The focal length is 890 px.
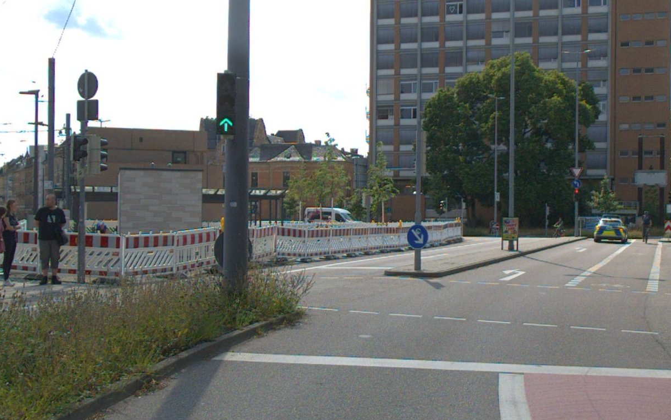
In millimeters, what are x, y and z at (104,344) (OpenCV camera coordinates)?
(-2003, 1117, 7851)

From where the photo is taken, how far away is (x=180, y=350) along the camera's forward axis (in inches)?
343

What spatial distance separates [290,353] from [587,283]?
1265 centimetres

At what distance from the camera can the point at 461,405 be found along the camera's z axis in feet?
24.0

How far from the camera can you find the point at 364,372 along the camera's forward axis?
8608 millimetres

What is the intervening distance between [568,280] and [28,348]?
16.3 m

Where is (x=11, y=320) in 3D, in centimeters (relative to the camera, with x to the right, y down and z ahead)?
(-278, 91, 778)

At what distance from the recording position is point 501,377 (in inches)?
334

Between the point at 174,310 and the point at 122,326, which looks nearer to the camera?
the point at 122,326

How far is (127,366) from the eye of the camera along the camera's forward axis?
7559 mm

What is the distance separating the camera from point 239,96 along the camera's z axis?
12.4 meters

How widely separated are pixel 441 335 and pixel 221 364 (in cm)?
358

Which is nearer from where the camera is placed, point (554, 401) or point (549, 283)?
point (554, 401)

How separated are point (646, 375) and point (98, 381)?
206 inches

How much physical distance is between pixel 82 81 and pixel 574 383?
15211 millimetres

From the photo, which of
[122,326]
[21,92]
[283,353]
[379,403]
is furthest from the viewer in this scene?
[21,92]

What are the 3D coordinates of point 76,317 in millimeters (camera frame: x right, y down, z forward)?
(-2454, 967, 8568)

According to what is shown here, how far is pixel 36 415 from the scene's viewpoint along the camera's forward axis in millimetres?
5901

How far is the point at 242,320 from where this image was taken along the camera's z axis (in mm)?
11081

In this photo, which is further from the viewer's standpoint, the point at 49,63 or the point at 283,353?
the point at 49,63

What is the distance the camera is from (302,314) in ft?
41.9

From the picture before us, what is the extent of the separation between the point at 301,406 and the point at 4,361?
7.73ft

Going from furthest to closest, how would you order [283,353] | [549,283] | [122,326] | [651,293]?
[549,283] → [651,293] → [283,353] → [122,326]
